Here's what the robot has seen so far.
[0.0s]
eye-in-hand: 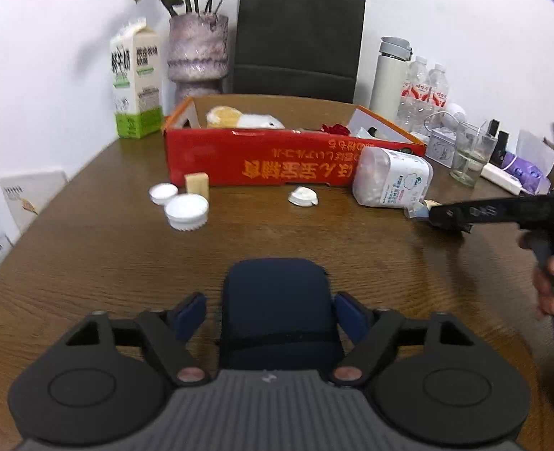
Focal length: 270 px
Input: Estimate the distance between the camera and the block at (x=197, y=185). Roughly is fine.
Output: 25 cm
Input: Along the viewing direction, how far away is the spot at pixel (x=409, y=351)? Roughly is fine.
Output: 16 cm
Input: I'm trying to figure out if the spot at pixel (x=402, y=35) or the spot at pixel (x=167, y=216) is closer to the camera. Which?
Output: the spot at pixel (x=167, y=216)
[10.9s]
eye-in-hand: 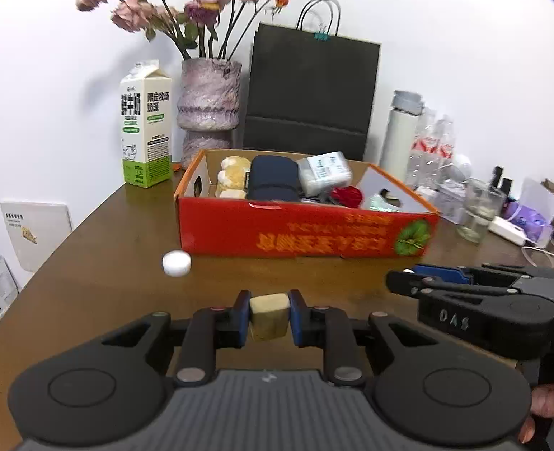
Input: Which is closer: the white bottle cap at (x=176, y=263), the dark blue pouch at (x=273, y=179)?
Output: the white bottle cap
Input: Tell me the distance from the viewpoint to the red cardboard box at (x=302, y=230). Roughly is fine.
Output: 29 cm
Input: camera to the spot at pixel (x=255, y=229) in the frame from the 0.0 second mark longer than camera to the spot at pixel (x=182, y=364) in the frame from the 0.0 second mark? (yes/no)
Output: yes
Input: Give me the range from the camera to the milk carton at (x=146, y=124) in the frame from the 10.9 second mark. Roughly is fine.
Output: 39 cm
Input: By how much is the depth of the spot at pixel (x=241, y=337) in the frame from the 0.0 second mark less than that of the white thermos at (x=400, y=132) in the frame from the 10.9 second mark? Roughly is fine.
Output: 36 cm
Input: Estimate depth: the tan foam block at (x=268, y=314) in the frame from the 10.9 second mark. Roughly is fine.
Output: 12 cm
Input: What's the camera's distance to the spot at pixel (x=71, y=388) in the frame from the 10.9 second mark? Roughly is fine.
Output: 4 cm
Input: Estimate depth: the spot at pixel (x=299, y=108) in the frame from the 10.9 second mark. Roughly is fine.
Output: 49 cm
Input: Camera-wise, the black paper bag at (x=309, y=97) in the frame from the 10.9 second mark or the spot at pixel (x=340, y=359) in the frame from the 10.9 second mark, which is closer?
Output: the spot at pixel (x=340, y=359) in the frame from the 10.9 second mark
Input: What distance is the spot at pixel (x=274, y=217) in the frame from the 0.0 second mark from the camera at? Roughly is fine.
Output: 26 cm
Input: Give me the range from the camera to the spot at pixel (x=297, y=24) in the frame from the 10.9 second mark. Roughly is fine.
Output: 46 cm
